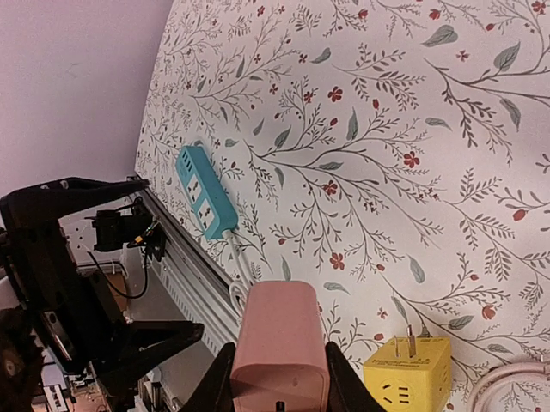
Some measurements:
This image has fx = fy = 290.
Is the separation between the surface at x=318, y=112 and the camera under 600 millimeters?
(A) Yes (B) No
-> A
Next, the distance between the surface at x=351, y=378 and the surface at x=145, y=283.
(A) 690 millimeters (B) 1431 millimeters (C) 161 millimeters (D) 333 millimeters
-> A
Check: the surface at x=143, y=278 nearer than 500 millimeters to camera?
(A) Yes (B) No
-> B
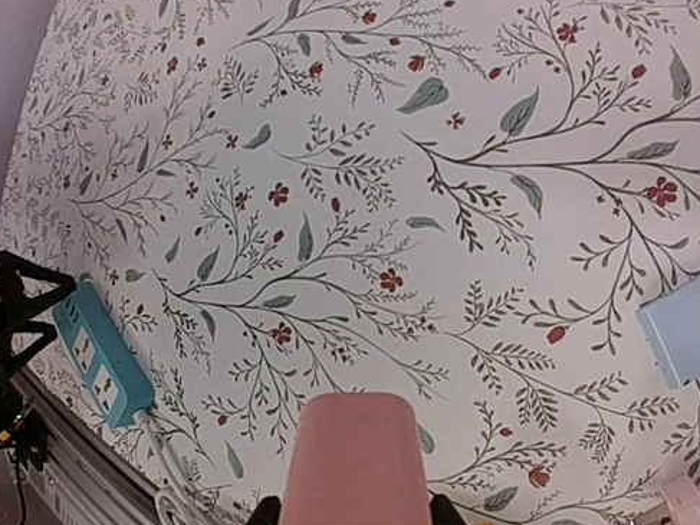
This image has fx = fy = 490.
Is the separation between the surface at x=623, y=386 and the camera under 300 millimeters?
(A) Yes (B) No
-> A
Next, the distance between the surface at x=332, y=78 and the surface at x=538, y=443.
(A) 580 millimeters (B) 265 millimeters (C) 2780 millimeters (D) 1270 millimeters
-> B
Check: the surface at x=270, y=144 nearer than 700 millimeters to camera?
(A) No (B) Yes
-> B
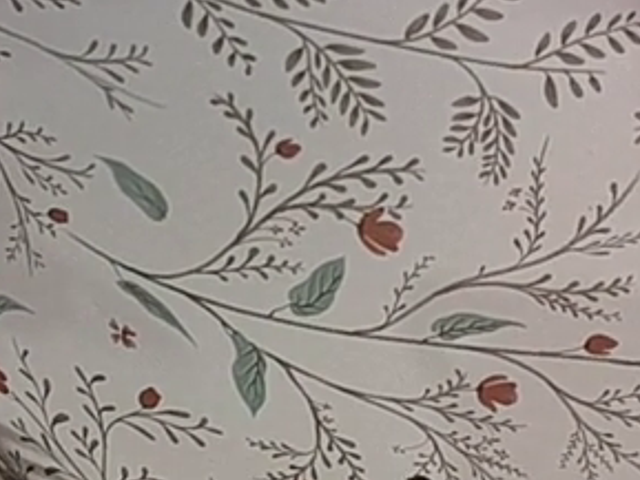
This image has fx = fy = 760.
Is the separation between the surface at x=556, y=29 and the camera under 300 millimeters?
(A) Yes (B) No
-> A
Next, the distance between the surface at x=302, y=388 and the surface at x=136, y=98.
(A) 99 millimeters (B) 212 millimeters
-> A
Check: the surface at x=136, y=98 nearer than 150 millimeters to camera?
(A) Yes (B) No
-> B
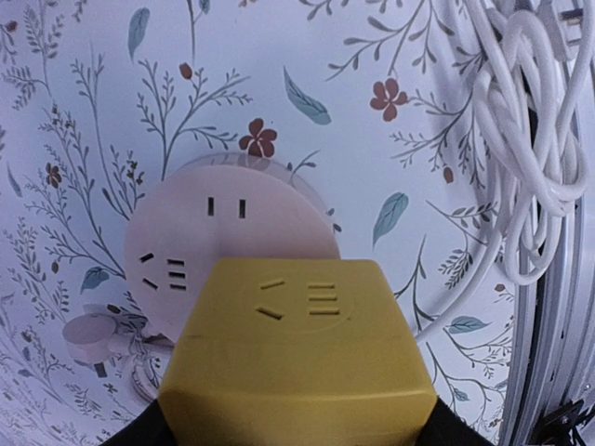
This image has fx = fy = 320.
Is the separation between the surface at x=564, y=294 and the camera under 90 millimeters?
(A) No (B) Yes
-> A
Next, the distance between the surface at x=178, y=28 and the surface at x=97, y=187.
(A) 92 millimeters (B) 61 millimeters
-> A
Check: the surface at x=349, y=192 nearer than 290 millimeters to camera?
(A) Yes (B) No
-> A
